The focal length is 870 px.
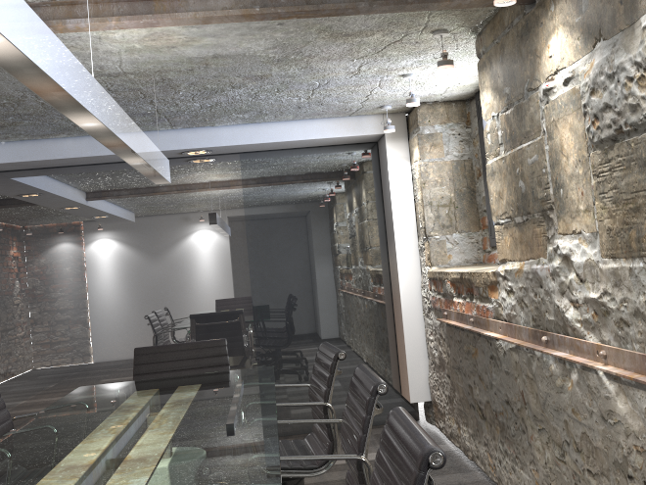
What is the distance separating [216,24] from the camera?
11.2 feet

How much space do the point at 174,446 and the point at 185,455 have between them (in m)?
0.14

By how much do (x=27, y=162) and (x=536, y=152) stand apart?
3.75 m

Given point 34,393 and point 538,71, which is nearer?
point 538,71

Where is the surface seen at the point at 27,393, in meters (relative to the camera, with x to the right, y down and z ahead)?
(-2.01, 1.02, 6.07)

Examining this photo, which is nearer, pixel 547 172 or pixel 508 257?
pixel 547 172

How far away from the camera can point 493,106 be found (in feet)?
12.2

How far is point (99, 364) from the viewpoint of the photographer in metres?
6.11

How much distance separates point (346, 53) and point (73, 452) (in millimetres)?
2287

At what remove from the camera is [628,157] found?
2.39m

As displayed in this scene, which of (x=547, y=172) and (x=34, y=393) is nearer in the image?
(x=547, y=172)

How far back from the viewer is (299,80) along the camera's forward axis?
4.59 m

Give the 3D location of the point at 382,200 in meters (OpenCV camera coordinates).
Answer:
(0.43, -0.30, 6.24)

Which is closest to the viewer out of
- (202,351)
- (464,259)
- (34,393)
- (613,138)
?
(613,138)

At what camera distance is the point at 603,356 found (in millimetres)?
2620

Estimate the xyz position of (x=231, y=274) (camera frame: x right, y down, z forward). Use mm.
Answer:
(-643, 226, 6177)

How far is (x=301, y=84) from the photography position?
4.69 metres

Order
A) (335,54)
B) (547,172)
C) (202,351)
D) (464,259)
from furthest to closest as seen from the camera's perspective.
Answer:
(464,259)
(202,351)
(335,54)
(547,172)

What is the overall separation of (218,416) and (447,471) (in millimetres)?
2173

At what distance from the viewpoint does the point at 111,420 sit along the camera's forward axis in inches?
120

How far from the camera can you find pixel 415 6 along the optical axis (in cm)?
307

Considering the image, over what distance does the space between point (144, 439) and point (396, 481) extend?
1.15 meters

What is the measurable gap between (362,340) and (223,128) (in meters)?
1.78
